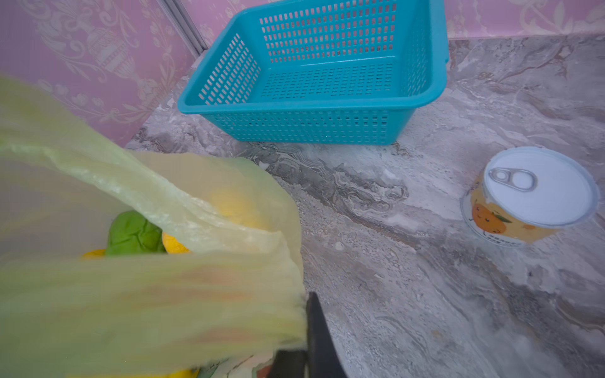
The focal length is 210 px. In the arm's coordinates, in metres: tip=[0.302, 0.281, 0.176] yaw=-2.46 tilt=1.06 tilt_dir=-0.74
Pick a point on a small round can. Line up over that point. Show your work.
Small round can: pixel (532, 194)
Going straight down, the gripper lands at: (341, 320)
Offset right in the image ≈ 0.179 m
Offset up in the image ≈ 0.081 m
Image right, in the arm's axes = (cos(yaw), sin(yaw)) = (cos(-2.46), sin(-2.46)) = (-0.777, -0.630)
Image up, in the arm's axes = (-sin(yaw), cos(yaw)) = (0.630, -0.777)
Move = offset right × image right + offset up × image up = 0.179 × (-0.777, -0.630) + 0.081 × (0.630, -0.777) = (-0.088, -0.176) m
New position = tip + move = (0.302, 0.281) + (-0.088, -0.176) = (0.214, 0.105) m
Distance to move = √((-0.088)² + (-0.176)²) = 0.197 m
Already lined up (within 0.02 m)? 0.197 ≥ 0.02, so no
